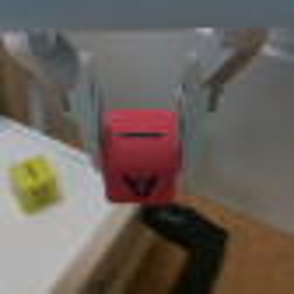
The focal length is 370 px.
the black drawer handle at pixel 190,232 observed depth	32 cm
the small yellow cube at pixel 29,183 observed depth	34 cm
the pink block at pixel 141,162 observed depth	18 cm
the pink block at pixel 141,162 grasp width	4 cm
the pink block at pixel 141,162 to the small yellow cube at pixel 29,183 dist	19 cm
